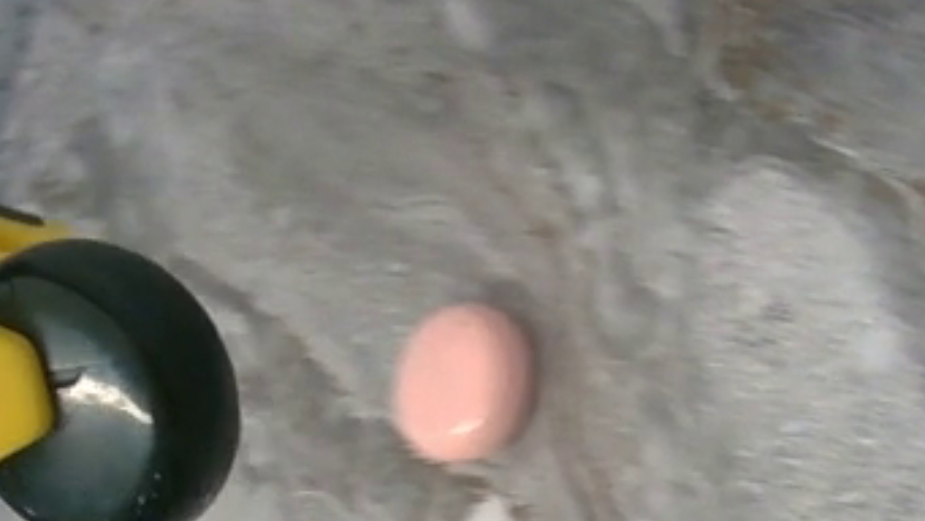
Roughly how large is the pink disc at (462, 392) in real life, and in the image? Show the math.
Physical size ≈ 4.7 cm
Edges: (462, 305), (462, 459)
Size in the image = 459 - 305 = 154 px
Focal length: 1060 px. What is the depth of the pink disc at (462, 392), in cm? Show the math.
Distance = focal length × physical size / size in the image = 1060 × 4.7 / 154 = 32.4 cm
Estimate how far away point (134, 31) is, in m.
0.578
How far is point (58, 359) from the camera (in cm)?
15.2
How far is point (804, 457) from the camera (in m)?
0.255
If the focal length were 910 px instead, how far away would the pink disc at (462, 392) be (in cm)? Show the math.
Distance = focal length × physical size / size in the image = 910 × 4.7 / 154 = 27.8 cm
